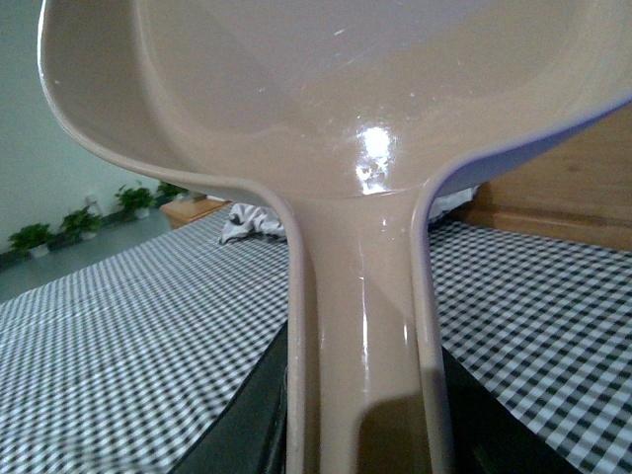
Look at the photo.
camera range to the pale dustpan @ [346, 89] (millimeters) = 164
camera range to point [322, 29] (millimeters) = 170
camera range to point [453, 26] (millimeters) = 159
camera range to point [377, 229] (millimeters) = 98
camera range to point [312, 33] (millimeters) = 171
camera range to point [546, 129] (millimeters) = 82
